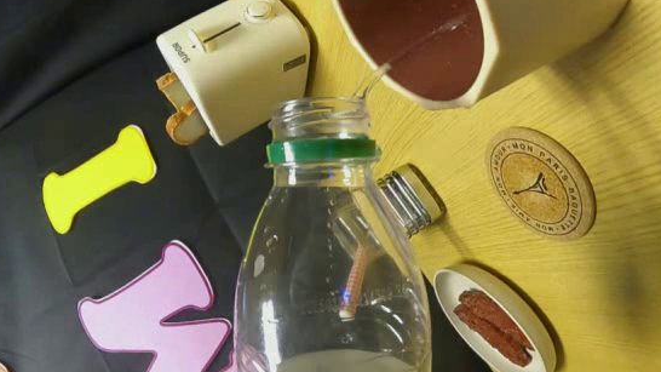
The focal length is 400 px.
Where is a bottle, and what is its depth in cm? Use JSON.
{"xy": [332, 320], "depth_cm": 9.7}
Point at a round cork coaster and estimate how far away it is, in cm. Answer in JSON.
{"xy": [542, 184], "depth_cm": 26.0}
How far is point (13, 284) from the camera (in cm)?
63.1
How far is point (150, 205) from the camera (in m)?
0.67
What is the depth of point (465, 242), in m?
0.44
